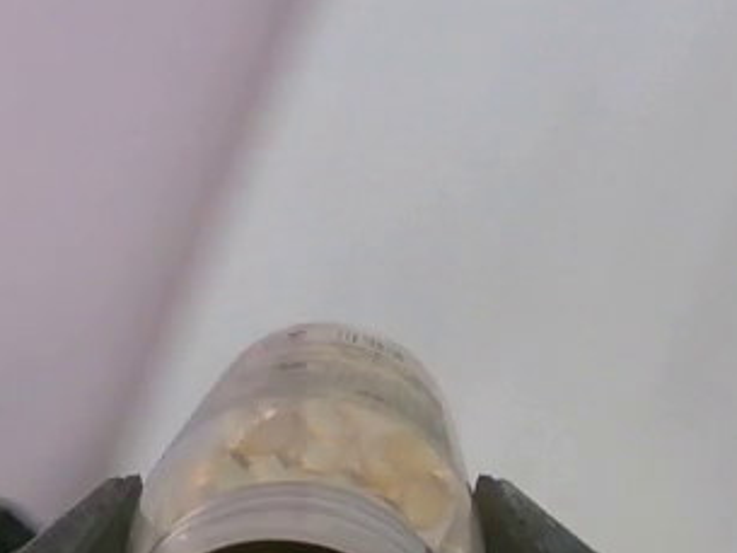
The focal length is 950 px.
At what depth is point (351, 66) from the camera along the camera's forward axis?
0.66 metres

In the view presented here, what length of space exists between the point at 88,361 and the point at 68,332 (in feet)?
0.10

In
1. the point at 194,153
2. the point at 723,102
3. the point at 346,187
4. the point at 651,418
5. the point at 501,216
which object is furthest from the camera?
the point at 194,153

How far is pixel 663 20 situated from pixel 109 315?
1.646 ft

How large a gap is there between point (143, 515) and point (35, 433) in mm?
705

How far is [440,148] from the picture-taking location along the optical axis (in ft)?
1.83

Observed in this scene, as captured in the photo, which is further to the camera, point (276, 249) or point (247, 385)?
point (276, 249)

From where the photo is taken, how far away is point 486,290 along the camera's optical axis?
49.1cm

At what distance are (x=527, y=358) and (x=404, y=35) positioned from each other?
0.26m

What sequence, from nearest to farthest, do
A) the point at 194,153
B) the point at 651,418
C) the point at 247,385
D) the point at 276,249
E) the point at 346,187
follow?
the point at 247,385 < the point at 651,418 < the point at 346,187 < the point at 276,249 < the point at 194,153

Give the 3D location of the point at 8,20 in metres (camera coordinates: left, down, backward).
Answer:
(0.262, -0.185, -0.695)

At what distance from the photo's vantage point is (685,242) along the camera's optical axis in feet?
1.34

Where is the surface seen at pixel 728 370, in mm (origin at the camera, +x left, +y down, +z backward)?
(-140, 37, -372)

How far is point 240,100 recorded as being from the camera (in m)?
0.80

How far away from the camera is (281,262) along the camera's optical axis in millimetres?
657

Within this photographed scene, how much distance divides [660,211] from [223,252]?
1.275 ft

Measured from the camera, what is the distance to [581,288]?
0.44 metres

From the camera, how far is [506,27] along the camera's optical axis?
0.55 m

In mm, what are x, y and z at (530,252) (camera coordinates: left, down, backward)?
(-79, -11, -475)

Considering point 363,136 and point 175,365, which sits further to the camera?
point 175,365

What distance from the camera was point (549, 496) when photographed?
41.9 cm

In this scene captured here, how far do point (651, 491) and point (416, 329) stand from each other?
179mm

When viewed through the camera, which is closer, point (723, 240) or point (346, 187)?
point (723, 240)
